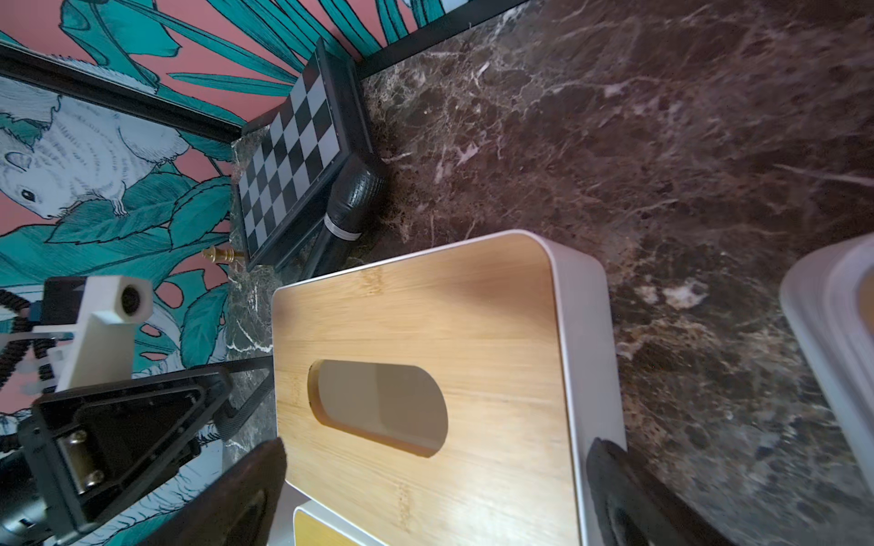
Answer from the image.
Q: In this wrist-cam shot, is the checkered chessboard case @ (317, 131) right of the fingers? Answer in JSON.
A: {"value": false}
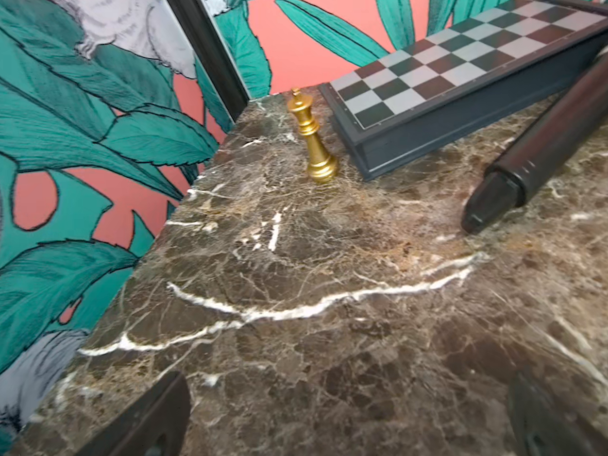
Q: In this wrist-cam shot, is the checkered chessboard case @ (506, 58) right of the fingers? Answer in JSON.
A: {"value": true}
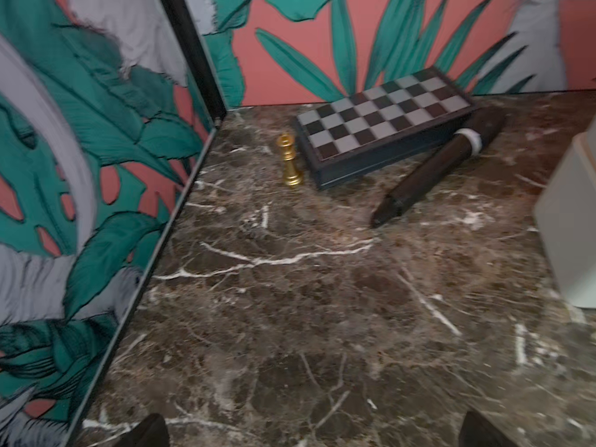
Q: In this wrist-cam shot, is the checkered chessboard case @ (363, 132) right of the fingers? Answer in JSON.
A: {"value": true}
